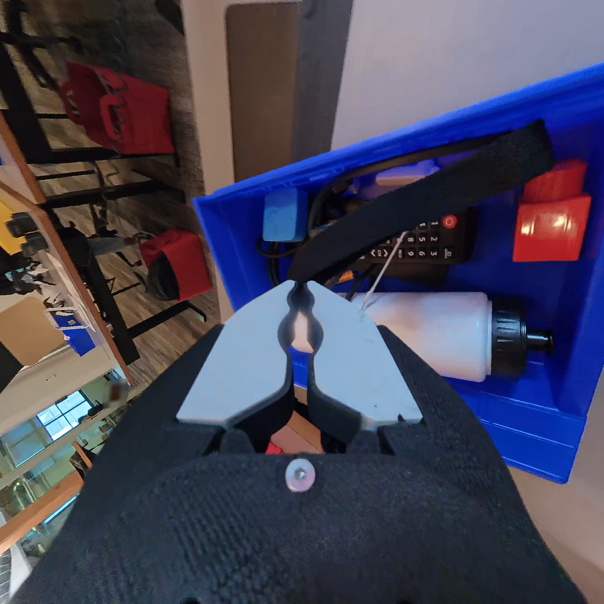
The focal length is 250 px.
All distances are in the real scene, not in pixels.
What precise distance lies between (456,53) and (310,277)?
0.605 ft

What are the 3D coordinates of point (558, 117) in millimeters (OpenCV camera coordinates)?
(127, -91, 125)

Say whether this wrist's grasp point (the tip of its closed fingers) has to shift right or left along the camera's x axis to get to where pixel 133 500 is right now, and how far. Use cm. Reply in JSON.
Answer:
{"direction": "left", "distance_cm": 3.0}

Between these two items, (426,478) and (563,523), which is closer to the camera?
(426,478)

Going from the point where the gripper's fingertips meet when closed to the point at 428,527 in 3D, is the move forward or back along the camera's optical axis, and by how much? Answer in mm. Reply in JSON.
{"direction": "back", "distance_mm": 101}

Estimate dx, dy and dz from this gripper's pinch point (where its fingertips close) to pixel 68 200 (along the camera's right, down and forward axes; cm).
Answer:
(-122.8, -52.6, 118.8)

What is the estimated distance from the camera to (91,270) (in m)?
1.295

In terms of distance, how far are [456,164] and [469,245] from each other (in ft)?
0.297

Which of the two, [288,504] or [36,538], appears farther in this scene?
[36,538]

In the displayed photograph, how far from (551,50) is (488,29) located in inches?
1.52

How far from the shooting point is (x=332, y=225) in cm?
13.1

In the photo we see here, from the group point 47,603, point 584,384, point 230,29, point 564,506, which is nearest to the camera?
point 47,603

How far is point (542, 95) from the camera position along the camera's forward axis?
0.094 m

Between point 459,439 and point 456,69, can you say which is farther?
point 456,69

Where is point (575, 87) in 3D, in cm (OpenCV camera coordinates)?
(9.7, -7.6, 9.0)

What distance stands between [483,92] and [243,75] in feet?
0.731

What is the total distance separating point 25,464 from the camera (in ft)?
12.605

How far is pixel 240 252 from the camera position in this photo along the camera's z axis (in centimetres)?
28.1

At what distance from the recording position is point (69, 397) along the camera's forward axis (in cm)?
453.3

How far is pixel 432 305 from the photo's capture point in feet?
0.674

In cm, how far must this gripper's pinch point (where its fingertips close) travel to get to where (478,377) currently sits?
15.7

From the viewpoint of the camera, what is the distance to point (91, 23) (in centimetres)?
134.5

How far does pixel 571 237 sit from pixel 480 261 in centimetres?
6.2

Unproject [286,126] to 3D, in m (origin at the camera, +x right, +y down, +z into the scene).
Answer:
(-0.016, -0.180, 0.261)

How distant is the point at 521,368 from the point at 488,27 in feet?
0.720

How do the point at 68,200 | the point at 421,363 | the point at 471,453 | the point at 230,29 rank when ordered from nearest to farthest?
1. the point at 471,453
2. the point at 421,363
3. the point at 230,29
4. the point at 68,200

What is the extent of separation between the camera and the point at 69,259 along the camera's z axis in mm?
1160
